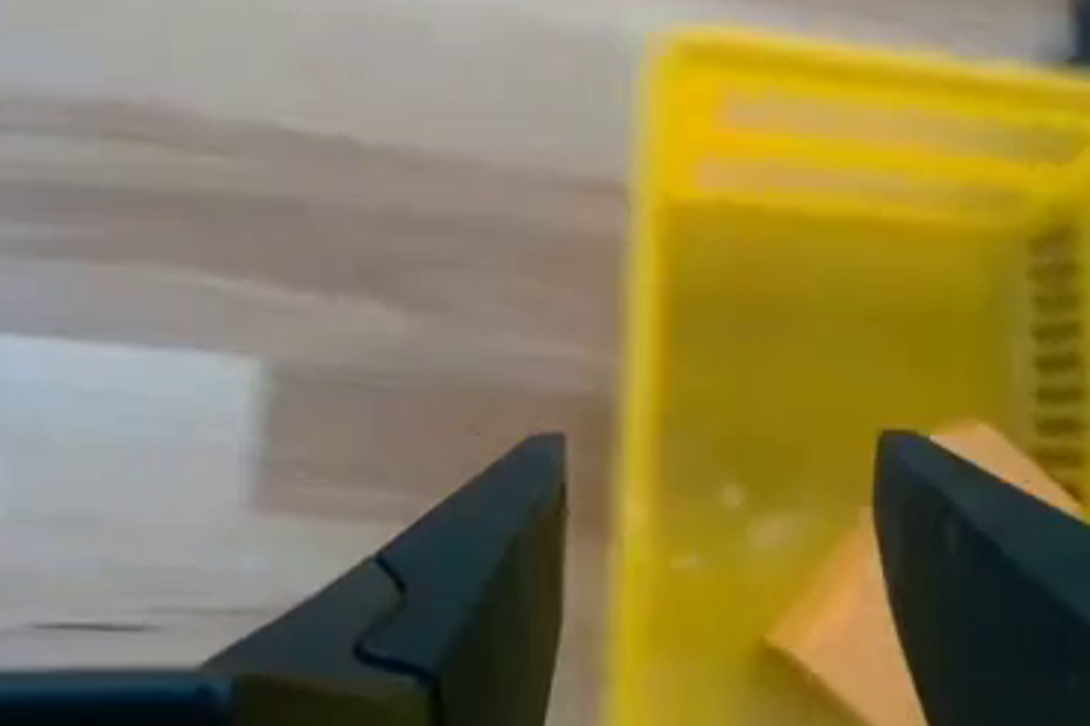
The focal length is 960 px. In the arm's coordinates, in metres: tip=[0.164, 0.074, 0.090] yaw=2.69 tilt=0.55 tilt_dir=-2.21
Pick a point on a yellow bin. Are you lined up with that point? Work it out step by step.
Yellow bin: at (934, 247)
Going straight down, the gripper lands at: (668, 473)
Offset right in the picture ≈ 0.073 m
Offset up in the picture ≈ 0.055 m
Picture right, in the arm's axes = (cos(yaw), sin(yaw)) = (cos(2.69), sin(2.69)) = (-0.900, 0.436)
Picture up, in the arm's axes = (-sin(yaw), cos(yaw)) = (-0.436, -0.900)
Move = offset right · picture right + offset up · picture up = 0.073 · (-0.900, 0.436) + 0.055 · (-0.436, -0.900) = (-0.090, -0.018) m
New position = tip + move = (0.164, 0.074) + (-0.090, -0.018) = (0.074, 0.056) m
Length of the move = √((-0.090)² + (-0.018)²) = 0.092 m
Lined up (within 0.02 m)? 0.092 ≥ 0.02, so no
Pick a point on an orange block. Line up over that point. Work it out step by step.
Orange block: at (836, 635)
Going straight down, the gripper lands at: (668, 473)
Offset right in the picture ≈ 0.034 m
Offset up in the picture ≈ -0.029 m
Picture right, in the arm's axes = (cos(yaw), sin(yaw)) = (cos(2.69), sin(2.69)) = (-0.900, 0.436)
Picture up, in the arm's axes = (-sin(yaw), cos(yaw)) = (-0.436, -0.900)
Move = offset right · picture right + offset up · picture up = 0.034 · (-0.900, 0.436) + (-0.029) · (-0.436, -0.900) = (-0.018, 0.041) m
New position = tip + move = (0.164, 0.074) + (-0.018, 0.041) = (0.146, 0.115) m
Length of the move = √((-0.018)² + 0.041²) = 0.045 m
Lined up before moving (within 0.02 m)? 0.045 ≥ 0.02, so no
